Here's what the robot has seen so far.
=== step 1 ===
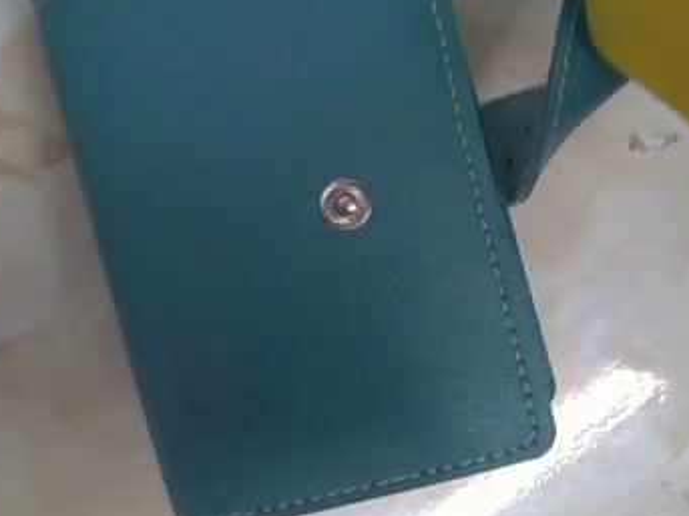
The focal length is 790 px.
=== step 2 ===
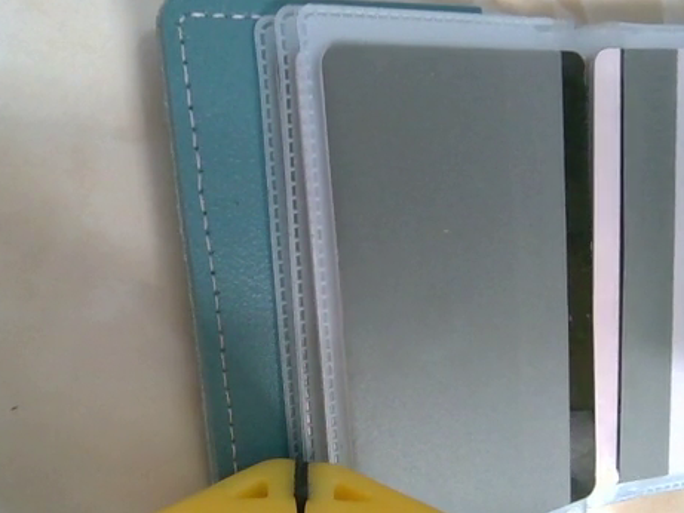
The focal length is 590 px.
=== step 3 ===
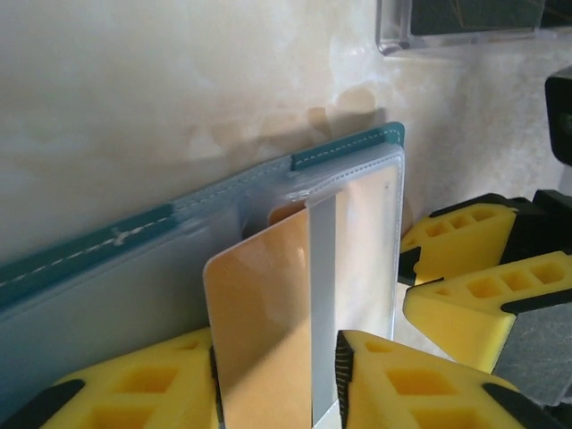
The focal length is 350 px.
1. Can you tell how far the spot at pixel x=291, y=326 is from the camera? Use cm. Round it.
9 cm, roughly.
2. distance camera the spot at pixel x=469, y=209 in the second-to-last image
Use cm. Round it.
10 cm or so.
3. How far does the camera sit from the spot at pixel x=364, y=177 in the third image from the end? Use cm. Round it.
Approximately 14 cm.
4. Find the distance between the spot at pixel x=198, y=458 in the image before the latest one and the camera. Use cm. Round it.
Looks like 9 cm.
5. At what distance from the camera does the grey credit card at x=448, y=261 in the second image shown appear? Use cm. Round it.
10 cm.
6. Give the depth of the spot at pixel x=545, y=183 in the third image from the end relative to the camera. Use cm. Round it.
Approximately 18 cm.
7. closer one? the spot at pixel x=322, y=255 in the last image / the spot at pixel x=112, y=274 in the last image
It looks like the spot at pixel x=112, y=274 in the last image is nearer.
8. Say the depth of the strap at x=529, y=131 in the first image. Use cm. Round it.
The strap at x=529, y=131 in the first image sits about 15 cm away.
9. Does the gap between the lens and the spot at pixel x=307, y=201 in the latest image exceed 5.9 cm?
yep
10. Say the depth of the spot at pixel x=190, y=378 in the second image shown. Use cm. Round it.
The spot at pixel x=190, y=378 in the second image shown sits about 9 cm away.
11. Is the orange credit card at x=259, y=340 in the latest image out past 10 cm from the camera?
nope
